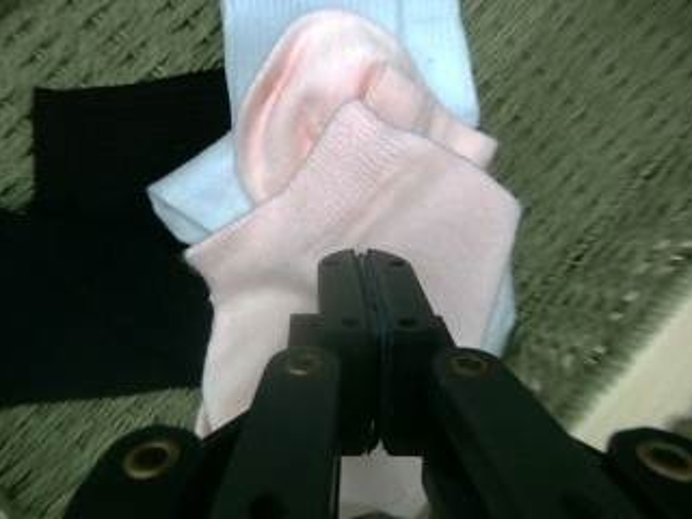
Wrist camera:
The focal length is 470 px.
(1) Is the pink sock near (377,204) nearer the camera than the point at (576,63), or is it the reverse?
Solution: The pink sock near (377,204) is closer to the camera.
(2) Estimate the camera's range to the point at (145,113). Use m.
Solution: The camera is 0.179m from the point at (145,113).
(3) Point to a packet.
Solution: This image doesn't seem to have a packet in it.
(4) Check whether the camera can see a pale blue sock.
Solution: Yep
